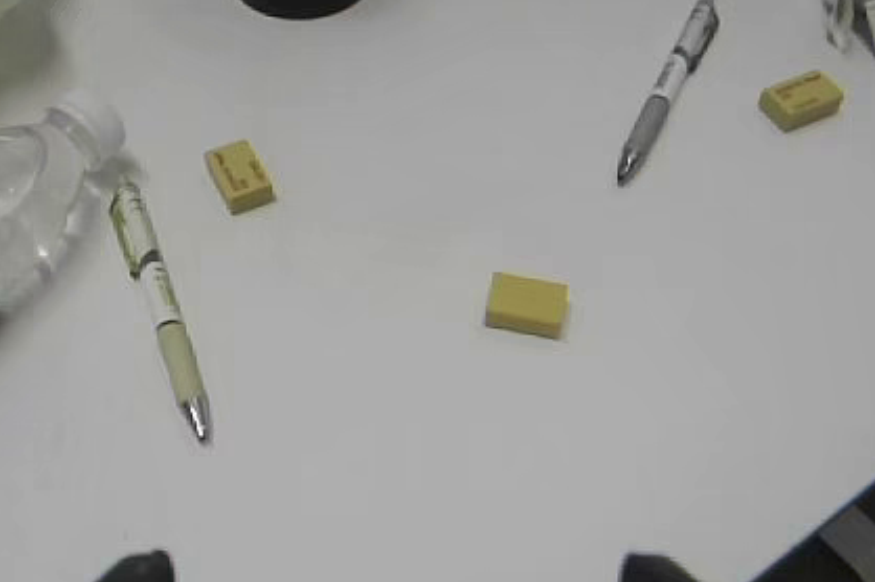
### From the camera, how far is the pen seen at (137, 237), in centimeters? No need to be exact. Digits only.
44

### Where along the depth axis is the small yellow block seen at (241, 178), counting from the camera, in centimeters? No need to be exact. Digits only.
46

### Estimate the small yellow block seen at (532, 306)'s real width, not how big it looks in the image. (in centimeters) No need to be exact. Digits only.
2

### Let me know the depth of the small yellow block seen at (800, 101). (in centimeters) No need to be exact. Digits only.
48

